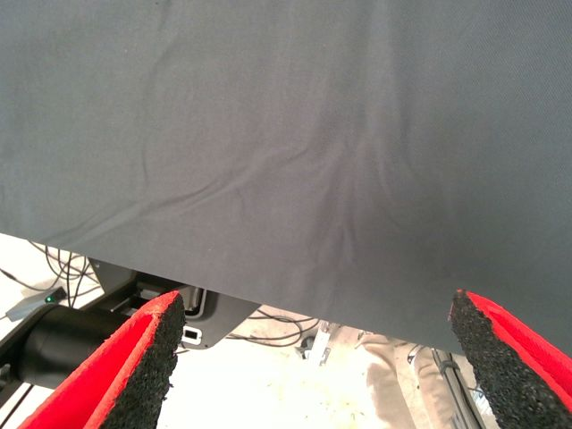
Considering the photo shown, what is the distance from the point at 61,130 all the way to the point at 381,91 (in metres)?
0.237

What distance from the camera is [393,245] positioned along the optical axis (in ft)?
0.885

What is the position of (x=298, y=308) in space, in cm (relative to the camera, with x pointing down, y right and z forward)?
(7.6, 0.8, 30.1)

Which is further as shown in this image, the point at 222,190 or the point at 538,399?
the point at 222,190

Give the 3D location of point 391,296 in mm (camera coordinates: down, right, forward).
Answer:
(62, 85, 287)

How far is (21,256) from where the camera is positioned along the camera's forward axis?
5.216ft

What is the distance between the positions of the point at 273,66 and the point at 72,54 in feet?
0.465

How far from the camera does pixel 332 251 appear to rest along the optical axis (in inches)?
10.90

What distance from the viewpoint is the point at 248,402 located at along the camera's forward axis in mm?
1709

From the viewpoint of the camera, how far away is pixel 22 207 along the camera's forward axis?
0.287 m

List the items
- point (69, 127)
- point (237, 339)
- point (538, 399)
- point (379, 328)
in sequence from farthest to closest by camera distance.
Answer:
1. point (237, 339)
2. point (379, 328)
3. point (69, 127)
4. point (538, 399)

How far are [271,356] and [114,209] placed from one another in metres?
1.461

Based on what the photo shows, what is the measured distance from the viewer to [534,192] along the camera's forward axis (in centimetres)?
24.3

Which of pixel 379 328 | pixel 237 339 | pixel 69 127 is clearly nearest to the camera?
pixel 69 127

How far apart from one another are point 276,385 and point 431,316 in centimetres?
154.7

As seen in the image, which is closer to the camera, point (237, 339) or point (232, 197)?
point (232, 197)

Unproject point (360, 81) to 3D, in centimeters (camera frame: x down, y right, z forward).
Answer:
(-9.3, 4.7, 22.8)

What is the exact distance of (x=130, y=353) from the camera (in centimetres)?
7.2

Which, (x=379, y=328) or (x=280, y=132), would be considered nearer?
(x=280, y=132)

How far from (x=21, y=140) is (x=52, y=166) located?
29mm

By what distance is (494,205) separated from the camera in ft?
0.819

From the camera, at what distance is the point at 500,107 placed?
0.225 m

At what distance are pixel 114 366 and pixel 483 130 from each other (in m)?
0.250
